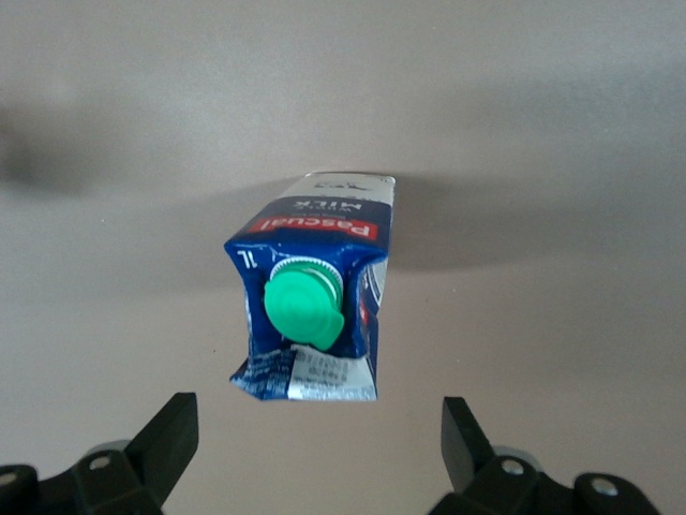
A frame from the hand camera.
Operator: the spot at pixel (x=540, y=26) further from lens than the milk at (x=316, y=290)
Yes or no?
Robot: yes
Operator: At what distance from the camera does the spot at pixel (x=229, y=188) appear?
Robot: 35.6 cm
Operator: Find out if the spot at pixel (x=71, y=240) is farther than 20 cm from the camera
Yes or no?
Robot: yes
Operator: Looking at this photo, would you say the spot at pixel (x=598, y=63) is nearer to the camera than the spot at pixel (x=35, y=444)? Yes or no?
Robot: yes
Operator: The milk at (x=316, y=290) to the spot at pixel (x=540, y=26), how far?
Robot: 27.1 cm
